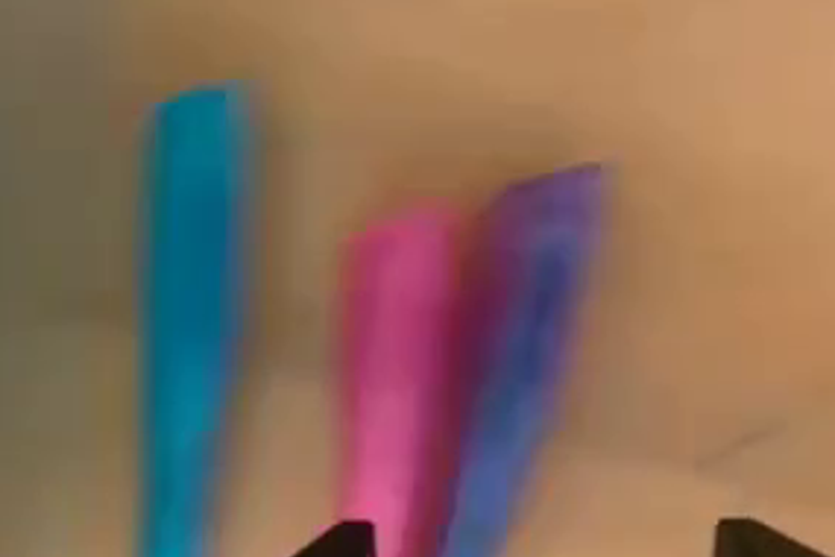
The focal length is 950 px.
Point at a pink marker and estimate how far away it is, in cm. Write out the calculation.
Pixel: (405, 253)
Opposite edges: (344, 454), (450, 457)
Apparent size = √((450 − 344)² + (457 − 454)²) = 106 px
Actual size ≈ 1.5 cm
Distance = focal length × actual size / apparent size = 950 × 1.5 / 106 = 13.4 cm
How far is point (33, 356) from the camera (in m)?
0.139
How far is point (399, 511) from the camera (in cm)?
13.8
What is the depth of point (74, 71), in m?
0.122
